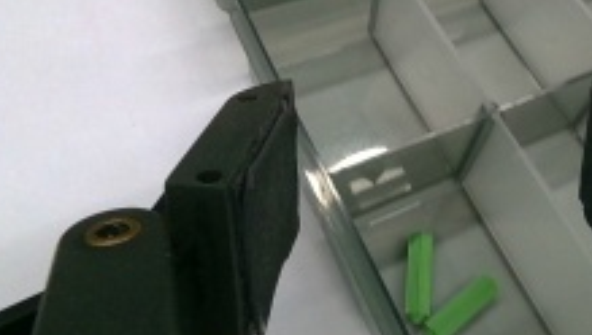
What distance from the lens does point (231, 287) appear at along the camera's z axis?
8.1cm

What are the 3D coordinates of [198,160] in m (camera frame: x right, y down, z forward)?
(-0.012, -0.001, 0.082)

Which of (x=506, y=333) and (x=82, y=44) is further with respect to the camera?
(x=82, y=44)

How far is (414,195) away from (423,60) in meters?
0.04

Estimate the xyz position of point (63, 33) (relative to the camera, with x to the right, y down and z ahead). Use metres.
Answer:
(-0.077, -0.046, 0.212)

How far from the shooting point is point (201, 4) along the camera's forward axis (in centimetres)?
21.9

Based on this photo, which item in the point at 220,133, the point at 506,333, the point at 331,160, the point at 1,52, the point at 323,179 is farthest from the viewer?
the point at 1,52

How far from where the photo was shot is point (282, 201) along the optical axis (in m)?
0.10

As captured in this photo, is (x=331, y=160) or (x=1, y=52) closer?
(x=331, y=160)

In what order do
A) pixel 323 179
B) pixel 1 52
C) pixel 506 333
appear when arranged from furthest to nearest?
pixel 1 52, pixel 506 333, pixel 323 179

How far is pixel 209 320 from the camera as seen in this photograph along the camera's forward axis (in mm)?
84

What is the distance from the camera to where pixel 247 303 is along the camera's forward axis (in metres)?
0.08

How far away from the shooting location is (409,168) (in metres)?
0.16

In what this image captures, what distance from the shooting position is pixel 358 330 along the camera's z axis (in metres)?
0.17

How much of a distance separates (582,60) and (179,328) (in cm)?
15.8

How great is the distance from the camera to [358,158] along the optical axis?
18.9 centimetres

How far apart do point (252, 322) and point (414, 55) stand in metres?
0.12

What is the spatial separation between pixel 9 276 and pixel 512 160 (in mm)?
138

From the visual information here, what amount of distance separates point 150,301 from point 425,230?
12.3 cm

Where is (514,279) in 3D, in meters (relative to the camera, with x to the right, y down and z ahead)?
(0.065, 0.034, 0.169)

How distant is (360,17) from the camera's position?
0.692ft

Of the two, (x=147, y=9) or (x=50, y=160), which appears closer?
(x=50, y=160)

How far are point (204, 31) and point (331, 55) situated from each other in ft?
0.15
